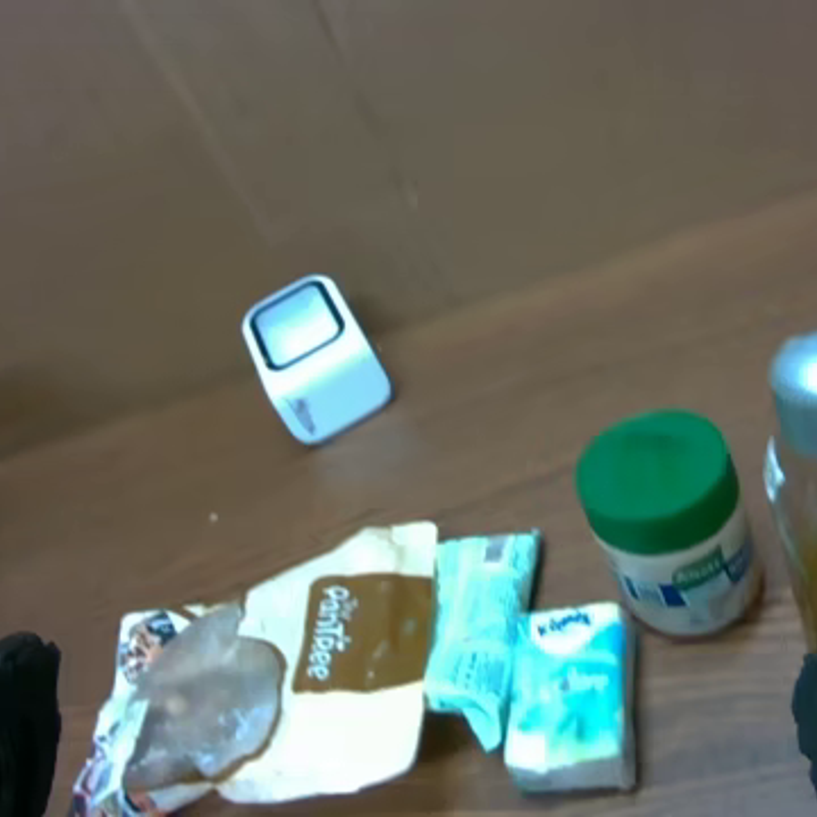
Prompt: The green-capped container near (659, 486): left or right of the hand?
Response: right

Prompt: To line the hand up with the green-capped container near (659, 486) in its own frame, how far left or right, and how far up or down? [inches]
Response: right by 3.3 inches and down by 3.3 inches

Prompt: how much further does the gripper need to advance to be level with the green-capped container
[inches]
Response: about 7.4 inches

